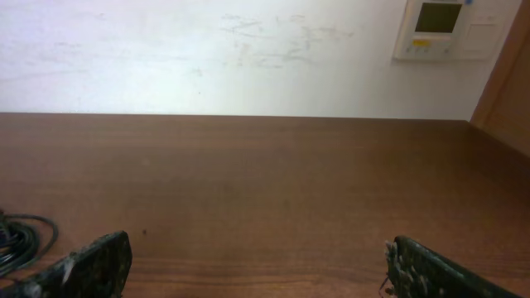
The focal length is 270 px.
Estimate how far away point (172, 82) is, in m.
0.576
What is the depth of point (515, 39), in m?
0.544
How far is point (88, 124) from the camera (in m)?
0.551
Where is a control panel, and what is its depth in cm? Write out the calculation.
Pixel: (444, 24)
Edge pixels: (400, 30), (502, 30)
Apparent span = 502 − 400 = 102 px
Physical span ≈ 21.5 cm
Distance = focal length × physical span ÷ apparent span = 270 × 21.5 ÷ 102 = 56.9 cm
